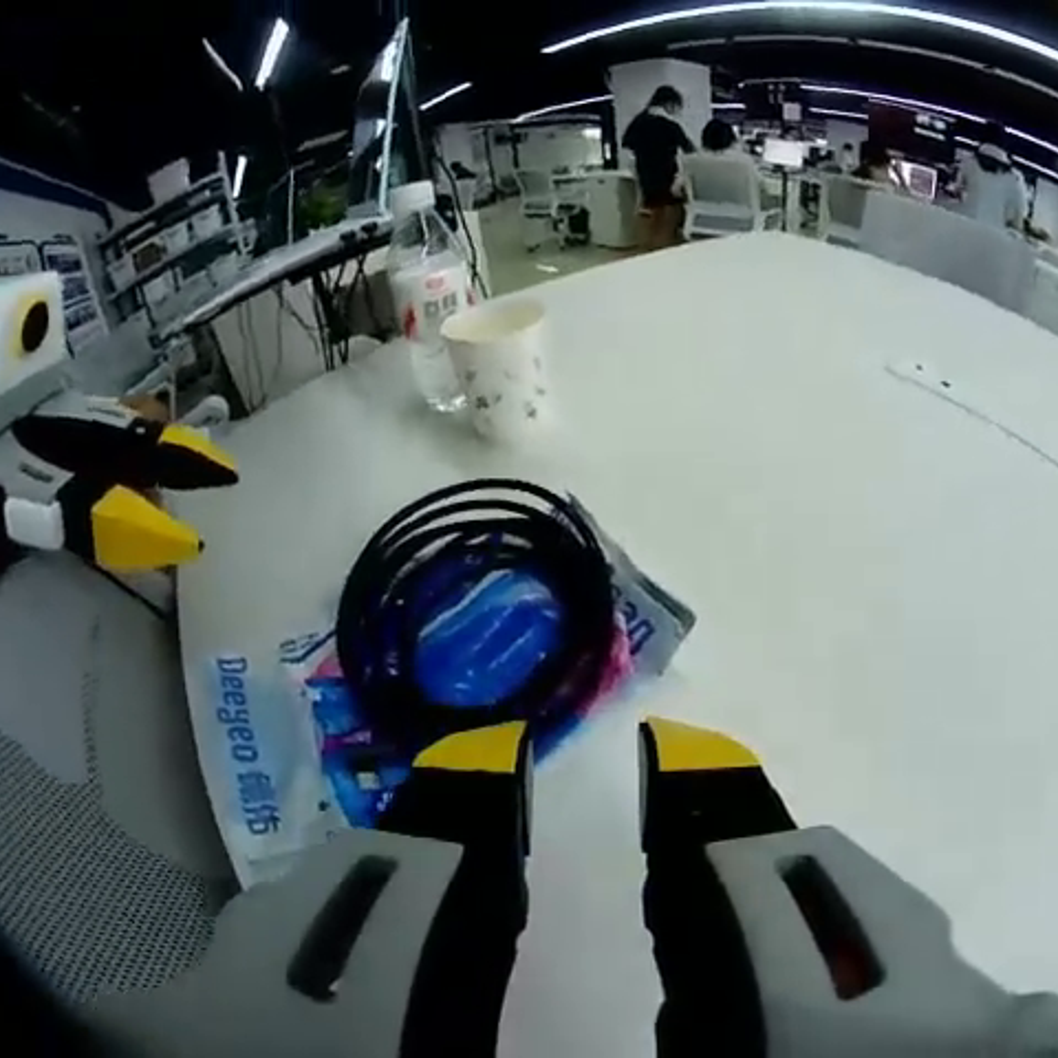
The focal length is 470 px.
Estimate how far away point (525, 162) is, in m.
3.826
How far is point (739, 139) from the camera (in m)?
2.171
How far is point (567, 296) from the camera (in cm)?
53.3
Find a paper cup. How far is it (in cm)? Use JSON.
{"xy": [494, 340], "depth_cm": 24.4}
